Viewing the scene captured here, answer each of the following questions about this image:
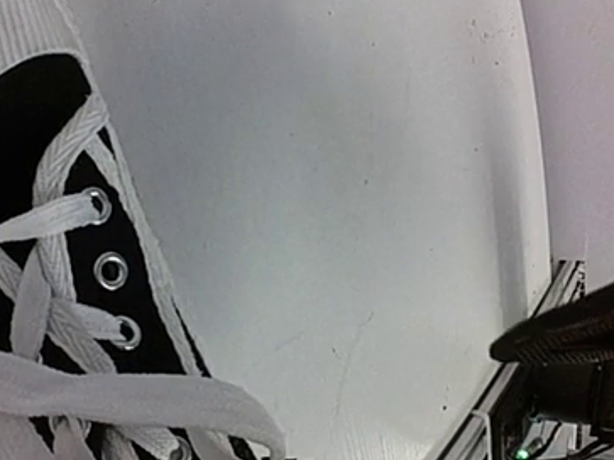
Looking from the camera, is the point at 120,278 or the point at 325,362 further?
the point at 325,362

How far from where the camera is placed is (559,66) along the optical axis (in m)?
0.569

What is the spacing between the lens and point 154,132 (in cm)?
19.6

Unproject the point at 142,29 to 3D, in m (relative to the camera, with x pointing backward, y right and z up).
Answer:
(-0.190, -0.058, 0.071)

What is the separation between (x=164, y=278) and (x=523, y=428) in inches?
18.17

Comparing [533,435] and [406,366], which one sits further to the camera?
[533,435]

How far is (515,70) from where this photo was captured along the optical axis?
515 mm

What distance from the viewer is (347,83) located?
0.951ft

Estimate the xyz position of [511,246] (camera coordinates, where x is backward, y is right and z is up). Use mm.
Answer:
(-502, 186, -16)

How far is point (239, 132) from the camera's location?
0.755 feet

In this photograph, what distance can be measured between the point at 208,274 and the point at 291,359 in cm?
6.6

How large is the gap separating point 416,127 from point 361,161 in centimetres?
6.9

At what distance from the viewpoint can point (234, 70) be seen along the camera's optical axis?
0.741 feet

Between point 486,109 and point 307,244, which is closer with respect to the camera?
point 307,244

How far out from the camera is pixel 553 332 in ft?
0.372

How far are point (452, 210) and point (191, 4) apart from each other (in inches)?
9.87

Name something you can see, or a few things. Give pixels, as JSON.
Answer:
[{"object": "white lace", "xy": [10, 377]}]

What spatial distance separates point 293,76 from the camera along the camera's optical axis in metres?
0.256
